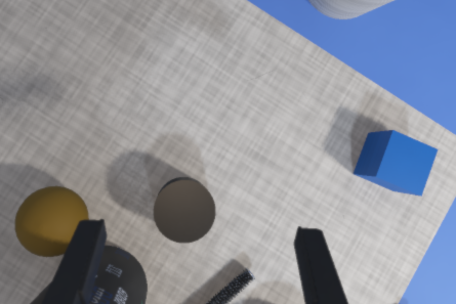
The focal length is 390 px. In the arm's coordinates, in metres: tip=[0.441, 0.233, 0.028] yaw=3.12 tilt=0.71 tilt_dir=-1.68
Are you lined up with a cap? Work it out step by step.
Cap: at (184, 210)
Where the gripper would land, going straight down: (191, 202)
Gap right in the image ≈ -0.004 m
Gap up in the image ≈ -0.005 m
Image right, in the arm's axes = (cos(yaw), sin(yaw)) = (cos(3.12), sin(3.12)) = (-1.000, 0.022)
Image up, in the arm's axes = (-sin(yaw), cos(yaw)) = (-0.022, -1.000)
Move = gap right × image right + gap up × image up = -0.004 × (-1.000, 0.022) + (-0.005) × (-0.022, -1.000) = (0.004, 0.005) m
Goal = tip + move = (0.441, 0.233) + (0.004, 0.005) = (0.445, 0.238) m
Length of the move = √(0.004² + 0.005²) = 0.006 m
Lined up (within 0.02 m)? 0.006 < 0.02, so yes
